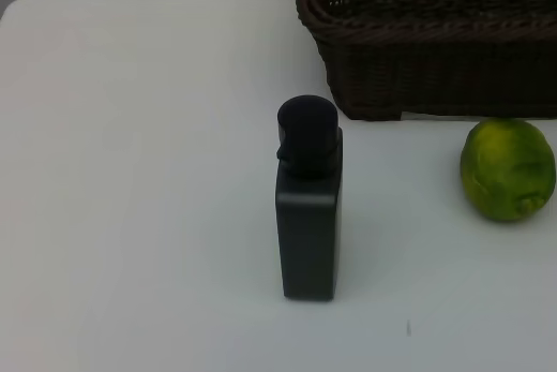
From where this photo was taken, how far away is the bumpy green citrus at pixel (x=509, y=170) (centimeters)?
~44.5 cm
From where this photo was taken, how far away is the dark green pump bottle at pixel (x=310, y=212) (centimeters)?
~35.1 cm
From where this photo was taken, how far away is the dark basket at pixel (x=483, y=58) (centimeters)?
~47.8 cm
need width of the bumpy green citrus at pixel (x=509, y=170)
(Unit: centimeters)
~6.5 cm
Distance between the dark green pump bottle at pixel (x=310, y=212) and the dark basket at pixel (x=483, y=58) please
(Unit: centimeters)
~21.1 cm
